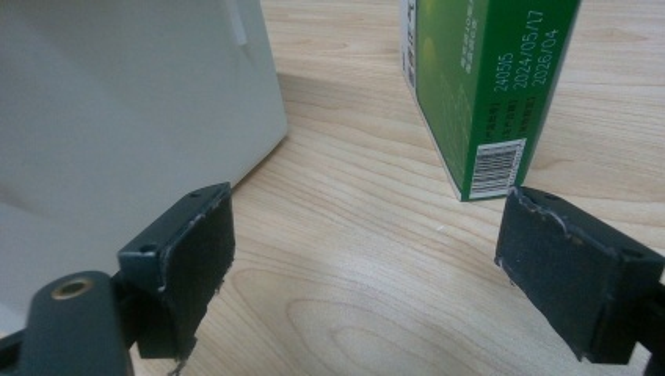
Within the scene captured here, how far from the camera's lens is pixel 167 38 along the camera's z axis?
127 mm

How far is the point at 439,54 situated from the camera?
15.4cm

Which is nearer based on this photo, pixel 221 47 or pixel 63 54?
pixel 63 54

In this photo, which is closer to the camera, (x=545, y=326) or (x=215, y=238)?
(x=215, y=238)

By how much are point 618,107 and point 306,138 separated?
18.1 centimetres

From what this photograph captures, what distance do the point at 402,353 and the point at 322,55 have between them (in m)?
0.254

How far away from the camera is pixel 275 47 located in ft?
1.075

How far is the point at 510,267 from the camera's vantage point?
9.0 cm

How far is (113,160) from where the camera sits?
4.93 inches

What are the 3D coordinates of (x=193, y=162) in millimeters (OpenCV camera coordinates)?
(-63, -12, 156)

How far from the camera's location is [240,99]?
0.168m

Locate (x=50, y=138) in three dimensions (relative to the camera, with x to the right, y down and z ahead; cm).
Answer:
(-8.8, -1.5, 10.7)

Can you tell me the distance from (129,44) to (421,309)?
0.140m

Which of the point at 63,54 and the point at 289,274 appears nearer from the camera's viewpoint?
the point at 63,54

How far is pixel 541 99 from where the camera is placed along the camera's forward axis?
0.400 ft

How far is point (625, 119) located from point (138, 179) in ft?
0.805

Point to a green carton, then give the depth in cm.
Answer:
(486, 86), 11.9 cm

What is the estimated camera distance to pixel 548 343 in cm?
11.2
